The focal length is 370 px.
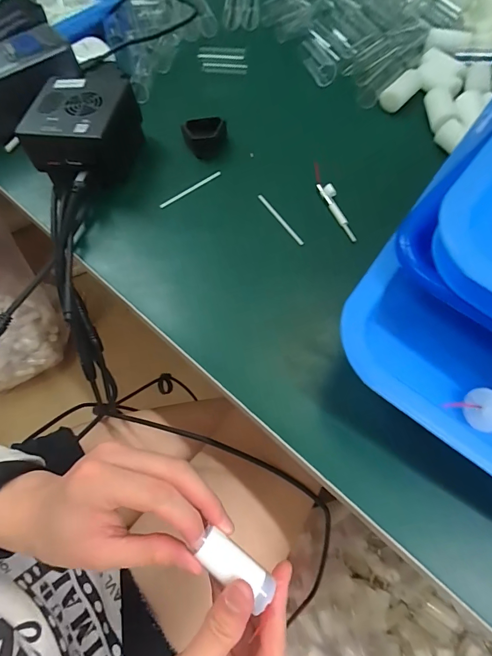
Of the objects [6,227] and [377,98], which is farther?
[6,227]

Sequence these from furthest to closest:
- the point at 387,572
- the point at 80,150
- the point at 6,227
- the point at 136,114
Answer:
1. the point at 6,227
2. the point at 387,572
3. the point at 136,114
4. the point at 80,150

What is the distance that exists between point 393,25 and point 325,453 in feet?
1.415

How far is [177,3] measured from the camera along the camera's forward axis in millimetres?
452

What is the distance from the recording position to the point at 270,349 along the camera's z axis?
1.472 feet

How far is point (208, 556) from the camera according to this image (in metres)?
0.208

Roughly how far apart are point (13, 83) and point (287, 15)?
308 millimetres

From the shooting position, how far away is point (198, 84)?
426mm

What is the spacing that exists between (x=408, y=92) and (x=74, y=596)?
53.4 cm

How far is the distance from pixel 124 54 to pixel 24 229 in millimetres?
578

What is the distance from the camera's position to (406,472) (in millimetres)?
205

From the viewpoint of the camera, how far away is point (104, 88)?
1.031 ft

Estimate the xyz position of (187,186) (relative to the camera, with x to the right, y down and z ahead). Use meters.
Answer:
(-0.049, -0.118, 0.309)

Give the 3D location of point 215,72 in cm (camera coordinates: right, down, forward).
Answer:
(-3.3, -27.9, 40.3)

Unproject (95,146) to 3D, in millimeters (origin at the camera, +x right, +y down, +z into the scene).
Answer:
(-117, -141, 285)

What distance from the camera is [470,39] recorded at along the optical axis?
1.211 ft

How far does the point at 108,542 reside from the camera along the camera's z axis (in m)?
0.206

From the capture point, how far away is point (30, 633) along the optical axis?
10.02 inches

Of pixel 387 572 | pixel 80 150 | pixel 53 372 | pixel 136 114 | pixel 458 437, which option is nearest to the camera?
pixel 458 437

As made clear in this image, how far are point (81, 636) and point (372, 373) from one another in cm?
31.4

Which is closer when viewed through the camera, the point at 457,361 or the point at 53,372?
the point at 457,361

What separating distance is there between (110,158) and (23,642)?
1.173ft

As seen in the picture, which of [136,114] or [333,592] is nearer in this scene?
[136,114]
